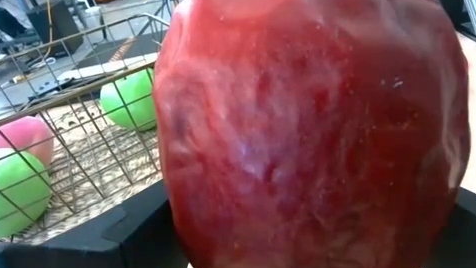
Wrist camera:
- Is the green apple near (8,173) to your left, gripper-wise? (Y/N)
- Y
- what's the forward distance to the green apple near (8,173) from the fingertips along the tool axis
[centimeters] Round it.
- Only counting the approach direction, the green apple near (8,173) is forward of the fingertip plane by 15 cm.
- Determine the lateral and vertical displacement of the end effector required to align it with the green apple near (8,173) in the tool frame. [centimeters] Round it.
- The sideways and vertical offset from the gripper's axis to the green apple near (8,173) is 24 cm to the left and 8 cm down.
